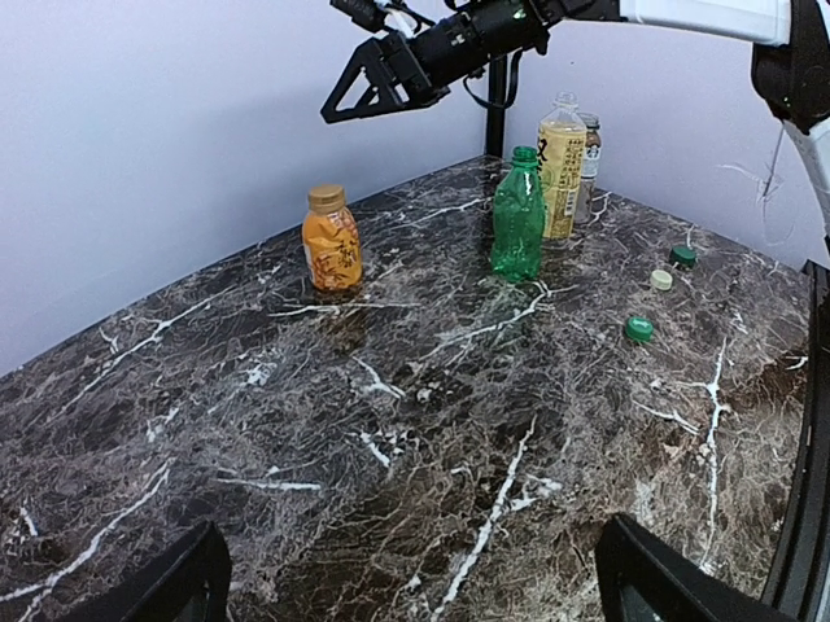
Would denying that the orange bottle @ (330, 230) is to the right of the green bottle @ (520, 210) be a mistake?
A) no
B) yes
A
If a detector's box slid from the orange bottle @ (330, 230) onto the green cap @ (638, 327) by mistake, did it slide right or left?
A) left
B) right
B
